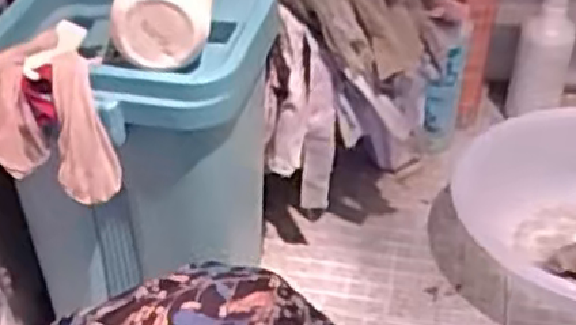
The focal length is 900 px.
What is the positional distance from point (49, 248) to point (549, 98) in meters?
0.713

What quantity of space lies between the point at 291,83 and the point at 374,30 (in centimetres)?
12.6

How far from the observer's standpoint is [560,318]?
1017 millimetres

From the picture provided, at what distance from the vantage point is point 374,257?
1095mm

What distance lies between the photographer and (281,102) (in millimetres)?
922

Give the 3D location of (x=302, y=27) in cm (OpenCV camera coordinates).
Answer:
(1.2, -13.6, 95.1)

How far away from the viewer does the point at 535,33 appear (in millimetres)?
1242

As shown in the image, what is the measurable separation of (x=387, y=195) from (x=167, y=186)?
1.545 ft

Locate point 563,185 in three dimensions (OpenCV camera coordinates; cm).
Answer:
(32.8, 3.1, 115.3)

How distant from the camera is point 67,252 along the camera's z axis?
83.5 cm

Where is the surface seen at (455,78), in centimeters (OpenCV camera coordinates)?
(20.5, -10.2, 118.6)

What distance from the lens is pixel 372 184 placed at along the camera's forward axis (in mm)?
1190

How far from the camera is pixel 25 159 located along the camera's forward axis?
712 mm

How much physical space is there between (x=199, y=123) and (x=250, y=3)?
0.149 meters

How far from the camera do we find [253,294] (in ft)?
1.325

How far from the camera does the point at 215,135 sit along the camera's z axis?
72.4 cm
